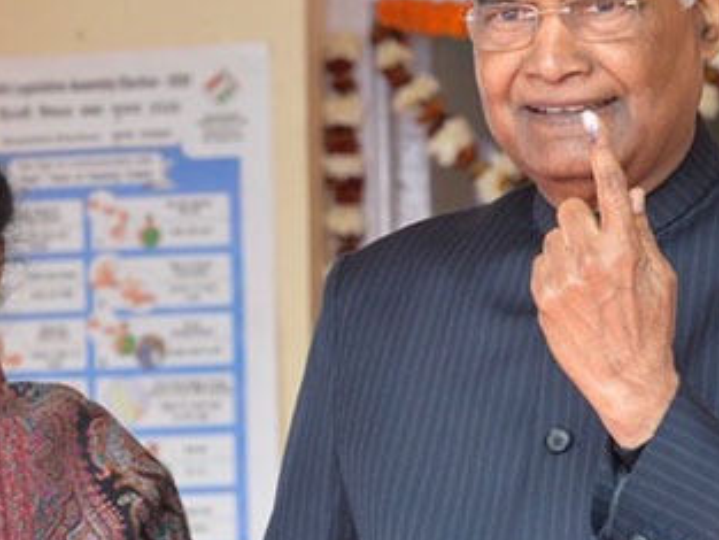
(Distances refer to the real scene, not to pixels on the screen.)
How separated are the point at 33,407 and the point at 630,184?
0.78 meters

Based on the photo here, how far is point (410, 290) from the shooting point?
10.1 feet

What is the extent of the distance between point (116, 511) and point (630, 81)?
78 cm

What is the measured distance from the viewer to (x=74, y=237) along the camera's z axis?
19.0 ft

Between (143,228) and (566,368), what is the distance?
3.23 metres

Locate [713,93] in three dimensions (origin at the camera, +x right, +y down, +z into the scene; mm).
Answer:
(770, -385, 5911)

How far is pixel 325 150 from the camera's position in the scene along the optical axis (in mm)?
5894

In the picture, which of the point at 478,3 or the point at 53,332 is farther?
the point at 53,332

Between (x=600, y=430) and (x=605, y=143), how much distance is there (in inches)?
13.3

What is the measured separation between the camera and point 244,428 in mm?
5730

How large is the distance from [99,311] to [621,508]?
3.30 metres

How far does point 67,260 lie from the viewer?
579cm

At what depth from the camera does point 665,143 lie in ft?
9.47

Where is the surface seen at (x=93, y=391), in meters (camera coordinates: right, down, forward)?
(-0.58, 0.26, 5.80)

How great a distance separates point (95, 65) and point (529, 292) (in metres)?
2.93

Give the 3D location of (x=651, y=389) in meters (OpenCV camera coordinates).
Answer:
(0.28, 0.11, 2.58)

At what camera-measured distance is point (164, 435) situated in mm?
5750

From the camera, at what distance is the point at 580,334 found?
259 centimetres

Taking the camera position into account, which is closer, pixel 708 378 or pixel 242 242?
pixel 708 378

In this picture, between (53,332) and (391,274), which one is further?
(53,332)

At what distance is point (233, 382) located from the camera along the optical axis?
573 centimetres
